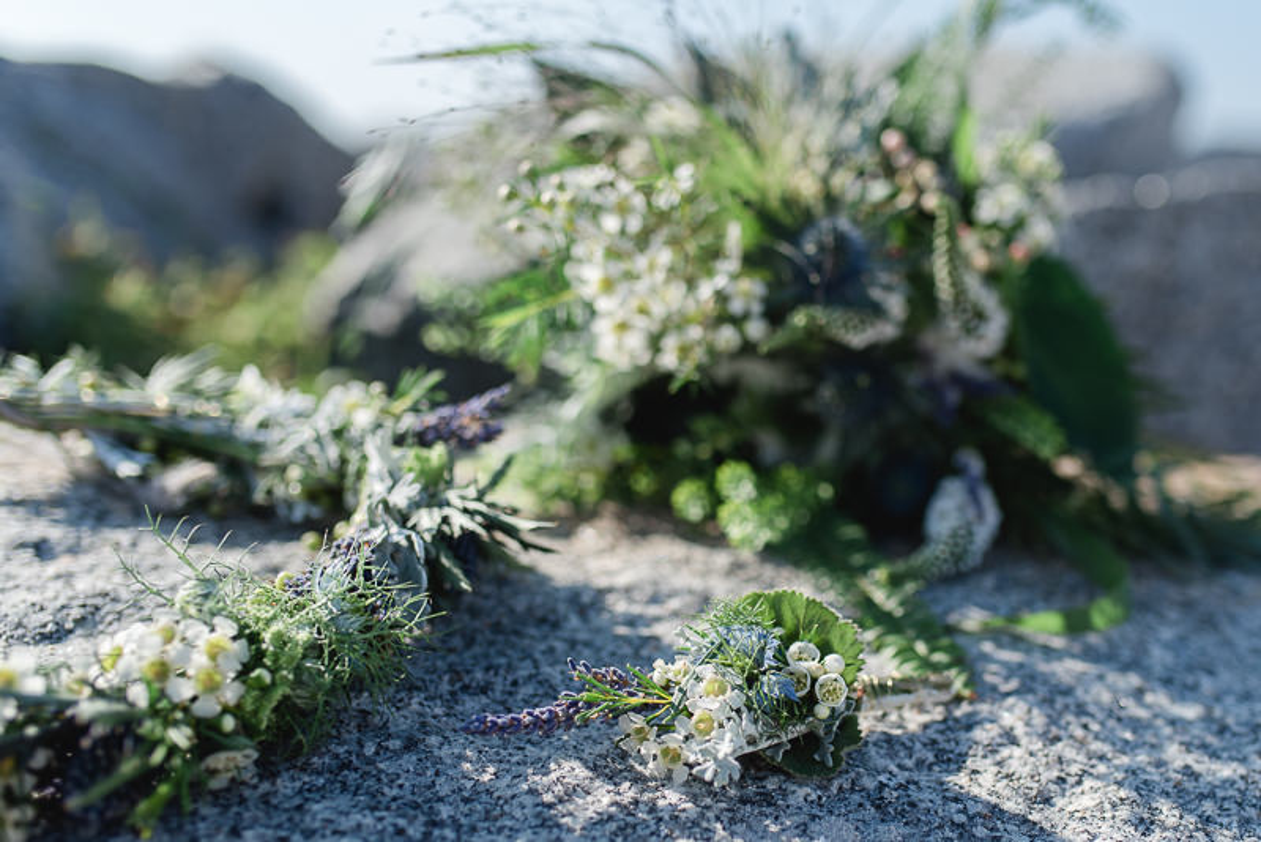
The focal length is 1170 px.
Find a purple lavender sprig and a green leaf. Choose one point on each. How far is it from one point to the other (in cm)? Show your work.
Purple lavender sprig: pixel (558, 708), depth ≈ 32.2 cm
Green leaf: pixel (1077, 363), depth ≈ 49.8 cm
Offset in the image plane ≈ 23.4 cm
Depth offset = 49.8 - 32.2 = 17.6 cm
Straight-line distance = √(offset in the image plane² + depth offset²) = √(23.4² + 17.6²) = 29.3 cm
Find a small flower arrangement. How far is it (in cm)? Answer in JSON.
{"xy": [725, 692], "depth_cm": 31.9}
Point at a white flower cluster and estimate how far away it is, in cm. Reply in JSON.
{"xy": [648, 265], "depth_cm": 42.5}
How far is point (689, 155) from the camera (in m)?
0.468
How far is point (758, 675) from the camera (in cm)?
32.3
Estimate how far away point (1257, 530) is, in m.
0.495
